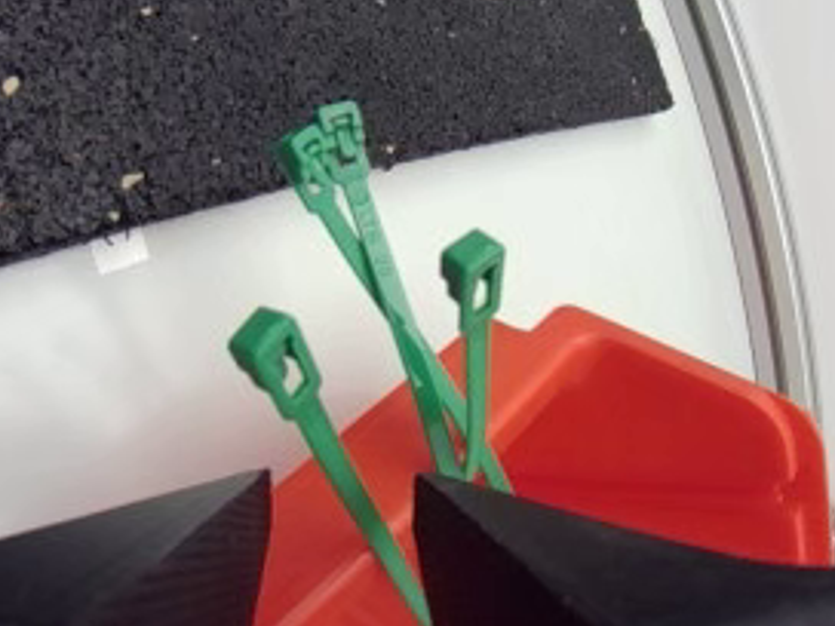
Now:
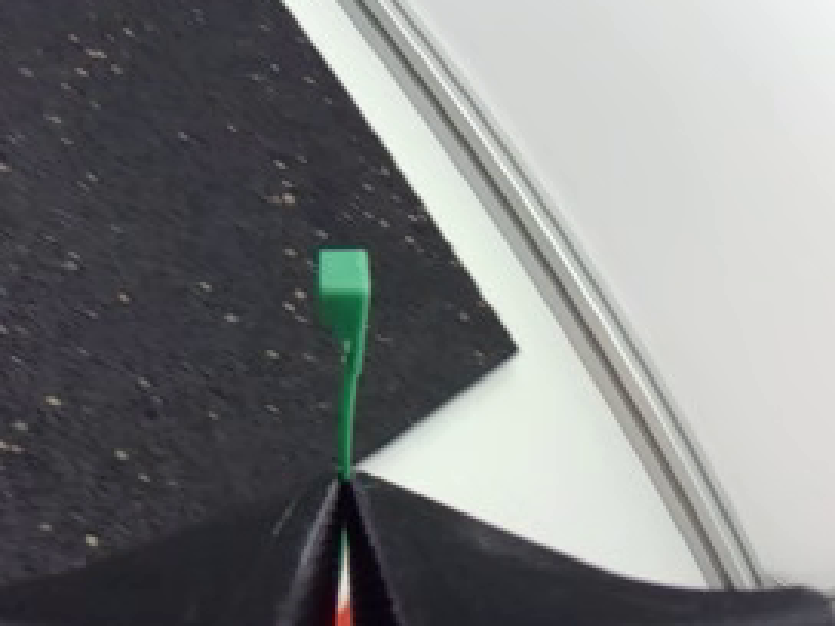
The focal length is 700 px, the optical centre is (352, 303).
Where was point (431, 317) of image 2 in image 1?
[589, 11]
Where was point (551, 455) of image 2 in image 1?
[675, 255]
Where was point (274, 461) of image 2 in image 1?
[364, 76]
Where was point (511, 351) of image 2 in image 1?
[666, 101]
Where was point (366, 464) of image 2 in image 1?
[484, 150]
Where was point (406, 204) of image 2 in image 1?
out of view
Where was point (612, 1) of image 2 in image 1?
out of view
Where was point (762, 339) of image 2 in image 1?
out of view
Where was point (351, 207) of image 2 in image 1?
out of view
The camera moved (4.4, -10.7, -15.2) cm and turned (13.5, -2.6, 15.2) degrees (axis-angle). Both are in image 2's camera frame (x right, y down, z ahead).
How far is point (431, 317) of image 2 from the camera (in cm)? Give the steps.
Same point in image 1: (589, 11)
Lens distortion: too large to triangulate
Estimated depth ≈ 48.3 cm
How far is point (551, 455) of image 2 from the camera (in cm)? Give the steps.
Same point in image 1: (675, 255)
Lens distortion: too large to triangulate
Estimated depth ≈ 50.6 cm
